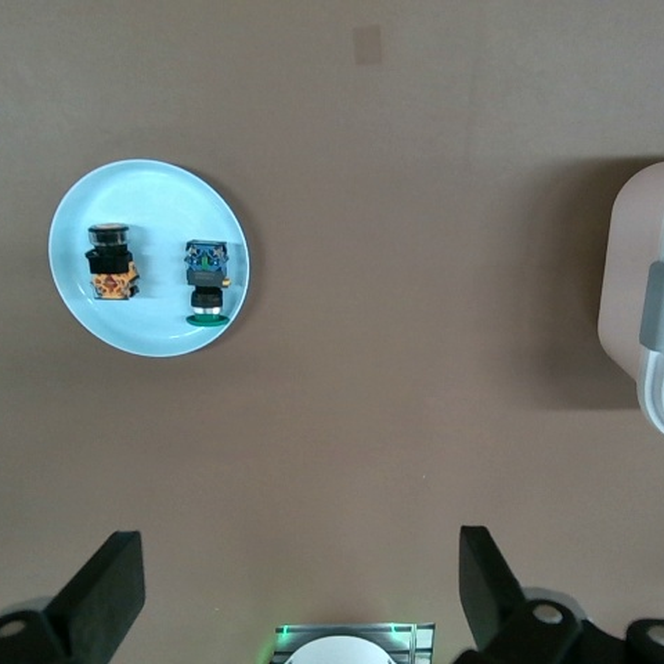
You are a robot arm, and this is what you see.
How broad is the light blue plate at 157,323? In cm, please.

Approx. 18.6 cm

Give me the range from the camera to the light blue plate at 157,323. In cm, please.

Approx. 53.2 cm

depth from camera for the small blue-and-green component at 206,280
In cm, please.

Approx. 49.2 cm

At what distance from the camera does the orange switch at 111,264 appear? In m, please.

Approx. 0.486 m

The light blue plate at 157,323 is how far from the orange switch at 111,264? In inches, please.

Approx. 2.9 in

